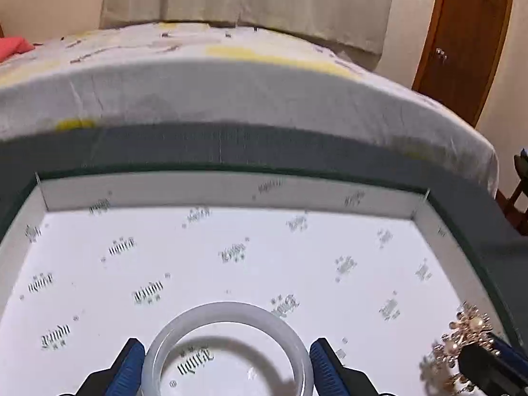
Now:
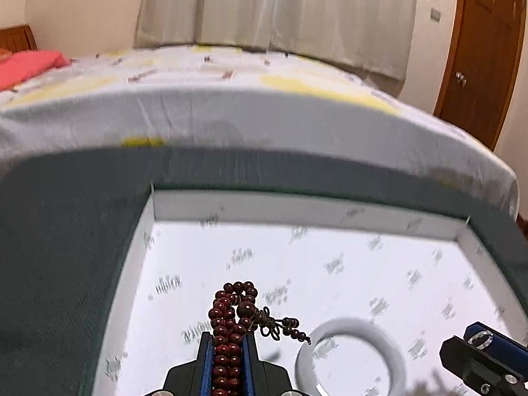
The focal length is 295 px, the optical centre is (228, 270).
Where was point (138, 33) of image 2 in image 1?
[104, 13]
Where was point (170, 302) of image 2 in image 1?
[39, 301]
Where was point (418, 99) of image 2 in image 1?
[394, 73]
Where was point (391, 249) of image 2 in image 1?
[320, 228]
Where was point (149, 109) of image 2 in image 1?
[80, 90]
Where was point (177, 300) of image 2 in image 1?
[45, 299]
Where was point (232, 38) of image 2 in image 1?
[200, 14]
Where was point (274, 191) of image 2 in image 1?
[166, 167]
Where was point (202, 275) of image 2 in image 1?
[74, 271]
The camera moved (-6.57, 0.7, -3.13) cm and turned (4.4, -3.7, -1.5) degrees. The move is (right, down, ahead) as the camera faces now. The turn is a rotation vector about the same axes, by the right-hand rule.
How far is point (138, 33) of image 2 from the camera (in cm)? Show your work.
Match in image 1: (104, 13)
Lens distortion: too large to triangulate
Depth by eye ~ 127.5 cm
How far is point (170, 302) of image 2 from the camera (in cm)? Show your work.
Match in image 1: (39, 301)
Lens distortion: too large to triangulate
Depth by eye ~ 18.4 cm
